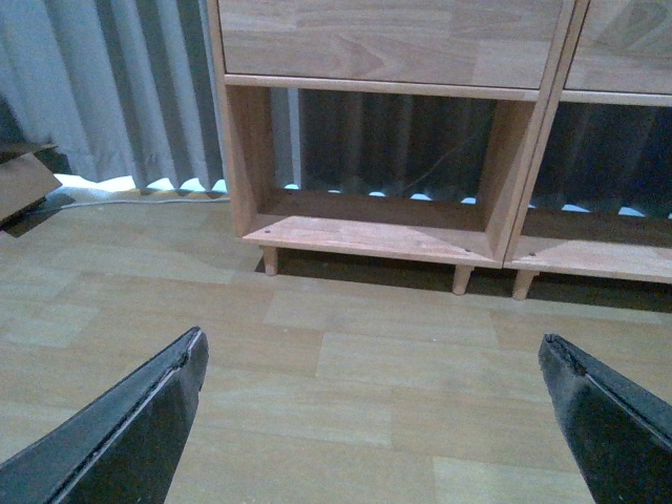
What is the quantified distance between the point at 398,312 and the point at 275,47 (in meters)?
0.585

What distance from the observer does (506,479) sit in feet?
2.015

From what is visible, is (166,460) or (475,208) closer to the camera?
(166,460)

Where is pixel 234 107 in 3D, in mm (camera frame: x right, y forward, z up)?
(-204, 843, 303)

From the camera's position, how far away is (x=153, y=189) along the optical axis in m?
1.367

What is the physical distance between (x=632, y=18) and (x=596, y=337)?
0.586 meters

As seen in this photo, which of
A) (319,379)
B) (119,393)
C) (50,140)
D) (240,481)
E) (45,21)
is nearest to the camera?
(119,393)

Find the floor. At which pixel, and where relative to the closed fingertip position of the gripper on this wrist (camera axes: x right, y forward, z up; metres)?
(347,379), offset (0.012, 0.670, -0.203)

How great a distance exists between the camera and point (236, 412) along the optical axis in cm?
70.7

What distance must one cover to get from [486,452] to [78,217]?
1.248 m

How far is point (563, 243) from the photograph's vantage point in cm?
97.1

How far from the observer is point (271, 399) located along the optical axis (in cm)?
72.9

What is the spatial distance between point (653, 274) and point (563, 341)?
0.990m

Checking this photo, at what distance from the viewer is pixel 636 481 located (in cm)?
7.4

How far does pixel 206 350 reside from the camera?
102 millimetres

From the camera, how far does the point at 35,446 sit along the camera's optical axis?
0.212ft

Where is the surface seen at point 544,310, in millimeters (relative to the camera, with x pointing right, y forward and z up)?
(474, 947, -119)

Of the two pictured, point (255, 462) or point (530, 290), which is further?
point (530, 290)
